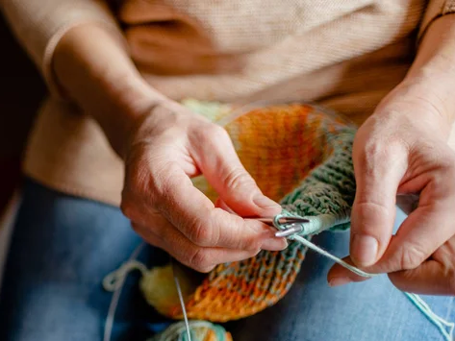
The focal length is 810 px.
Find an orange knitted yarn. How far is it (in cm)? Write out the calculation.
Position in the image: (276, 177)
Endpoints: (205, 319), (313, 106)
Apparent size = sqrt((313 - 205)^2 + (319 - 106)^2) = 239 px
Actual size: about 15.5 cm
Depth = focal length * actual size / apparent size = 810 * 15.5 / 239 = 52.5 cm
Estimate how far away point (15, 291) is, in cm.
59.5
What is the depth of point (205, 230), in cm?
44.9
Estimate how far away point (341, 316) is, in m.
0.499
